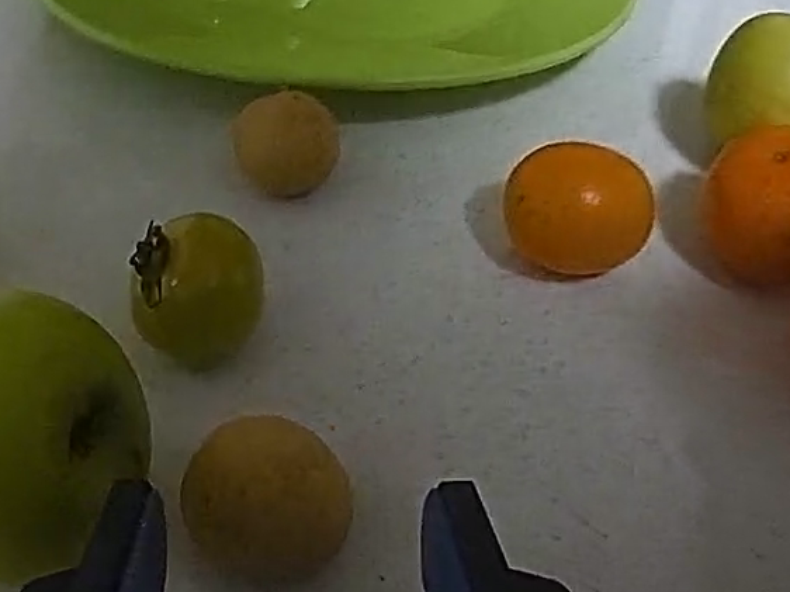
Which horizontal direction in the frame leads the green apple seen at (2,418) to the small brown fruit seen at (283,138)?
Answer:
Right.
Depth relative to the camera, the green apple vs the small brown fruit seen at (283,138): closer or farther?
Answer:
Closer.
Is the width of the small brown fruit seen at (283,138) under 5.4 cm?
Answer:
Yes.
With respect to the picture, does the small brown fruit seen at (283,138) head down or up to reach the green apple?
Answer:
Down.
